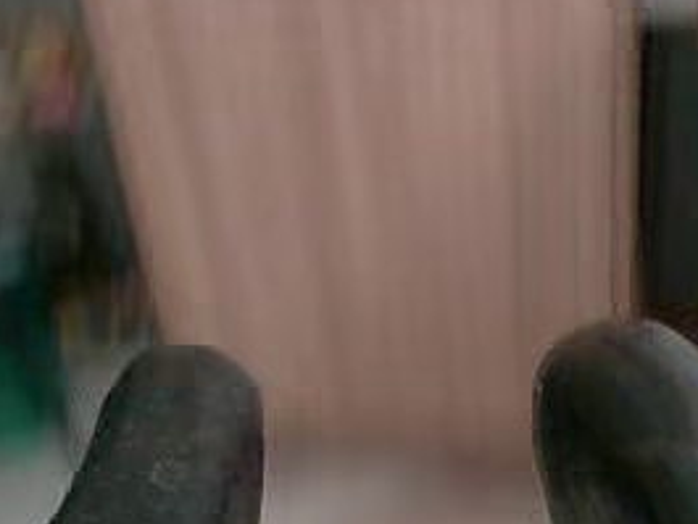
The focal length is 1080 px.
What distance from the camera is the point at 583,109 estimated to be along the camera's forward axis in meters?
1.071

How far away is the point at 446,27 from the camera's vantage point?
1.070 m

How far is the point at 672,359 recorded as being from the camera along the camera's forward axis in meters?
0.094

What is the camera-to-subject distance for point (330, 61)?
3.671 ft

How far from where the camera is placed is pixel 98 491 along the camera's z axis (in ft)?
0.239

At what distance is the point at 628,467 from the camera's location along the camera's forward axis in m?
0.080

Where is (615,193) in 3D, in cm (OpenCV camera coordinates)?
(27.1, -6.8, 110.3)

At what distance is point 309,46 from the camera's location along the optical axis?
3.659 feet

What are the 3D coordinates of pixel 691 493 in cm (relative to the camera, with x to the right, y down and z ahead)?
(2.3, 1.6, 7.3)

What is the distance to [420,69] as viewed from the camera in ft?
3.601

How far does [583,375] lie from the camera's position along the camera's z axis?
0.322ft

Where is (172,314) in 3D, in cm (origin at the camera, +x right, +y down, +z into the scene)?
(-22.1, 6.8, 133.3)
